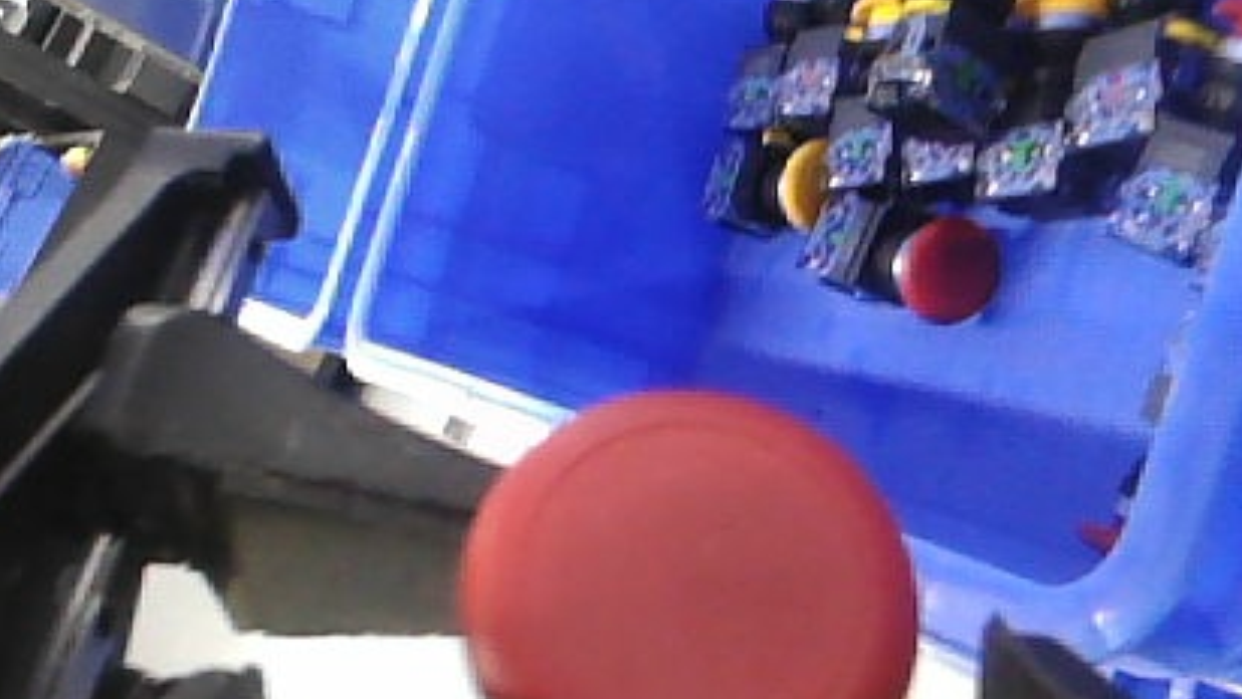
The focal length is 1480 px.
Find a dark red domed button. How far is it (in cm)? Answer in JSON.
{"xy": [951, 260], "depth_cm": 51.9}
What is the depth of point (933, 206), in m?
0.555
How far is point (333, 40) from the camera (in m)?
1.069
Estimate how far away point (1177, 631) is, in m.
0.241
